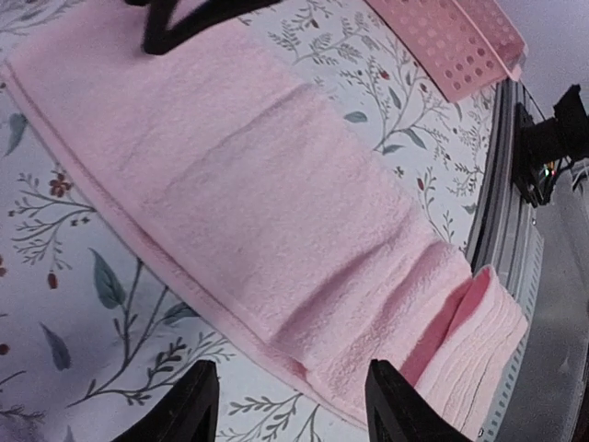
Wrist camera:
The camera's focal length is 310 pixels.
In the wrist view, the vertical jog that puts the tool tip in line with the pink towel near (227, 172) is 3.3 cm up.
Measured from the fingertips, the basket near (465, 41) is 31.8 cm away.
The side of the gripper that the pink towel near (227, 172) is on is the left.
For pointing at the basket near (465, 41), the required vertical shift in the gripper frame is up.
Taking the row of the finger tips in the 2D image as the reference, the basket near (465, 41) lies above it.
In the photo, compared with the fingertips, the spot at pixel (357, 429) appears lower.
